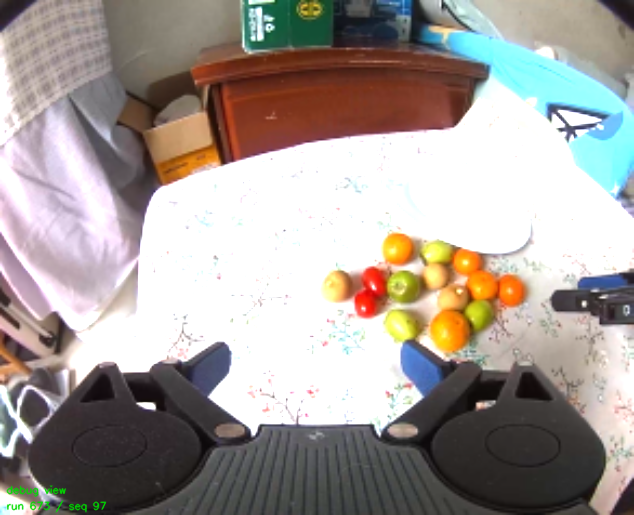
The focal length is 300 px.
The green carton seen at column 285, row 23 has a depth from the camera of 26.9 cm.
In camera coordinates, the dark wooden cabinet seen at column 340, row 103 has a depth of 39.1 cm.
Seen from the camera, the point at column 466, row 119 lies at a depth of 43.7 cm.
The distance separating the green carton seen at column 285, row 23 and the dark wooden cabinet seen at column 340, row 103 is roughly 15.3 cm.
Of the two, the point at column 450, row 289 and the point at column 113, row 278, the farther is the point at column 113, row 278.
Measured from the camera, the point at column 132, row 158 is 42.2 cm away.
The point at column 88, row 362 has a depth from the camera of 54.2 cm.
